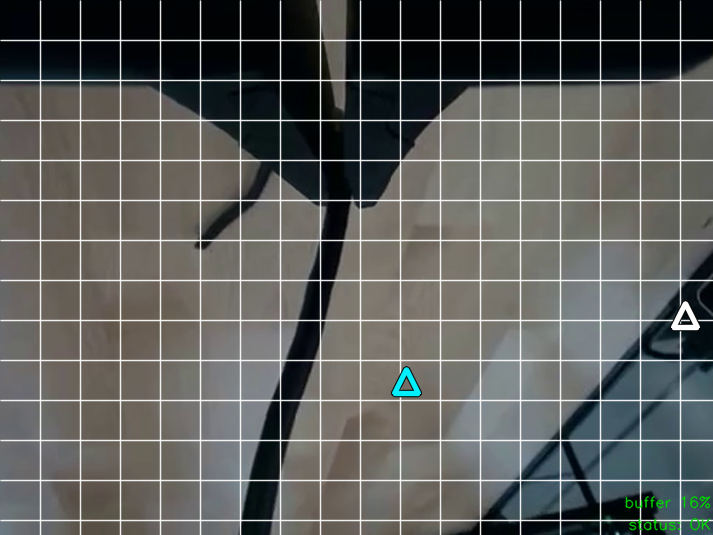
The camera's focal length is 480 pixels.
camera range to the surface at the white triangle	30 centimetres
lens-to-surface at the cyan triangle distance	30 centimetres
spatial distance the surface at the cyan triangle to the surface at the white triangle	19 centimetres
